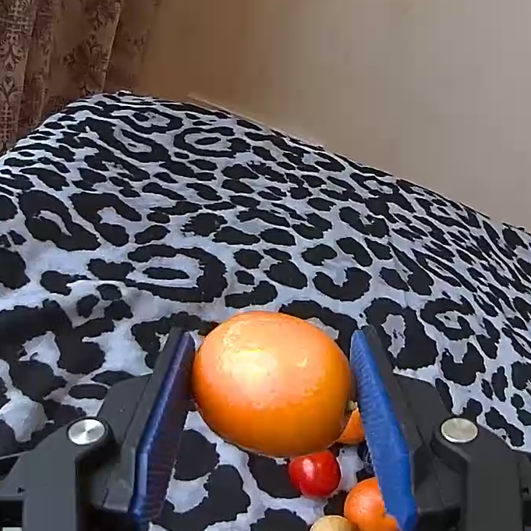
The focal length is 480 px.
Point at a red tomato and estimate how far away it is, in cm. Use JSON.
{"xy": [314, 474], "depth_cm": 22.9}
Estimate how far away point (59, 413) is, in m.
0.22
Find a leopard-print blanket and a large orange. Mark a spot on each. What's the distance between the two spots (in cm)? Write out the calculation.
Leopard-print blanket: at (136, 217), depth ≈ 36.4 cm
Large orange: at (270, 383), depth ≈ 10.2 cm
Gap across the image ≈ 11.1 cm
Depth gap = 36.4 - 10.2 = 26.2 cm
Straight-line distance = √(gap across the image² + depth gap²) = √(11.1² + 26.2²) = 28.5 cm
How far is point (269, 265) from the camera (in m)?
0.38
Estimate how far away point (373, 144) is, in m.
1.32
